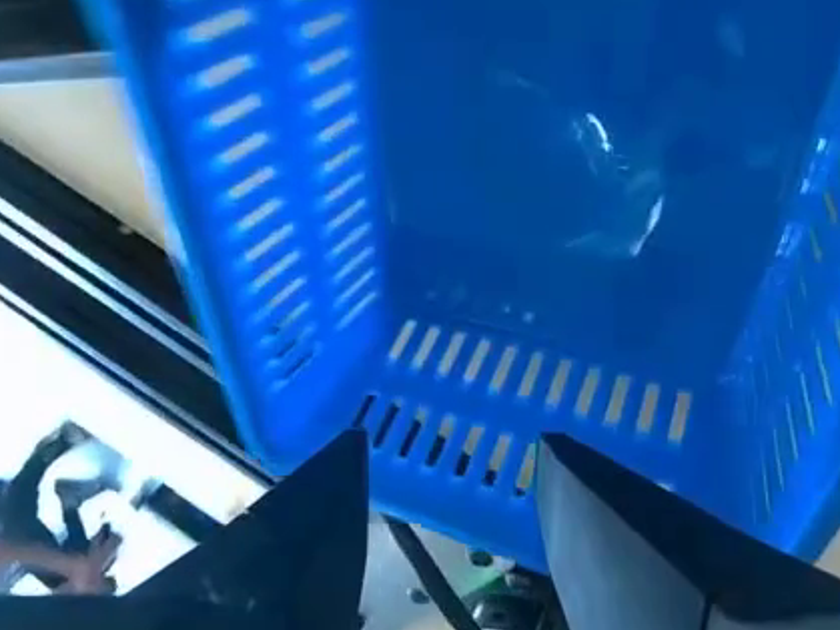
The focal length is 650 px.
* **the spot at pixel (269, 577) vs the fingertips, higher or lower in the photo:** Lower.
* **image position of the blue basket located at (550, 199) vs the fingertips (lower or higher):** Higher.
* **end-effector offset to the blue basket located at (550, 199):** 3.0 cm right, 3.3 cm up, 7.6 cm forward.
